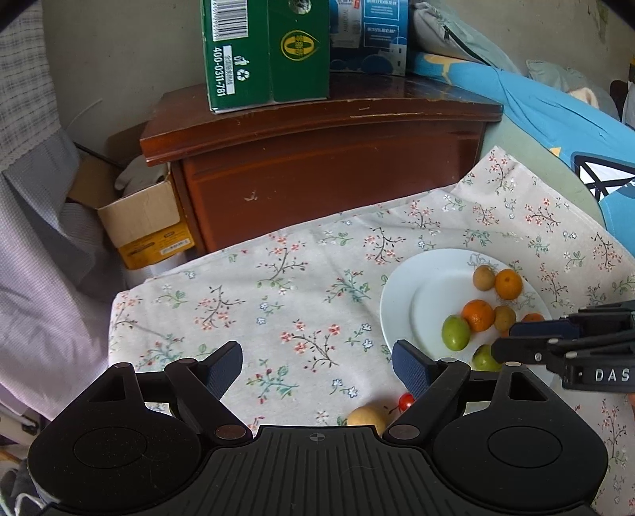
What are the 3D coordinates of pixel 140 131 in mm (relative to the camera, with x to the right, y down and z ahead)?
(-393, -315, 513)

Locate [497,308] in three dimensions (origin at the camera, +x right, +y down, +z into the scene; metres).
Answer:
(0.179, 0.034, 0.257)

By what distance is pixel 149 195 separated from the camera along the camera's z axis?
0.368 meters

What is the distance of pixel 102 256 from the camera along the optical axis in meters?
0.380

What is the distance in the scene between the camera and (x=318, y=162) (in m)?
0.313

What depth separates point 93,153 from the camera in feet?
1.551

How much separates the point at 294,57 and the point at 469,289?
0.296 meters

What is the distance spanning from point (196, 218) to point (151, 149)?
0.102 m

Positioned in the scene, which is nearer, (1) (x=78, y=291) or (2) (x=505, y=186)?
(1) (x=78, y=291)

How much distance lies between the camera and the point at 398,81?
1.255ft

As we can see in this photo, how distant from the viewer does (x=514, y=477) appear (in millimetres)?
36

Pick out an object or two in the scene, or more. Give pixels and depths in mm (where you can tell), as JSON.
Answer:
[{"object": "dark wooden cabinet", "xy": [318, 159], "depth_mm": 311}, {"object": "small red fruit", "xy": [404, 401]}, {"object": "white plate", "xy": [401, 305], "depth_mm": 278}, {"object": "yellow fruit", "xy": [364, 414], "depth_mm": 196}, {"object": "green carton", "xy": [265, 52], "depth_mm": 202}, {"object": "cardboard box", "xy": [143, 214], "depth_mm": 375}]

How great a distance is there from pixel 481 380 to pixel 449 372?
0.012 meters

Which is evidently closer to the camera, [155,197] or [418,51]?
[155,197]

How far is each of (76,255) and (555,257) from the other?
0.695 meters

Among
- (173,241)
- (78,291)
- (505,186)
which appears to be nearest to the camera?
(78,291)

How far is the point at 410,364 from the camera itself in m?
0.119

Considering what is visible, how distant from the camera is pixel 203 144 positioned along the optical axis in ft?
0.768
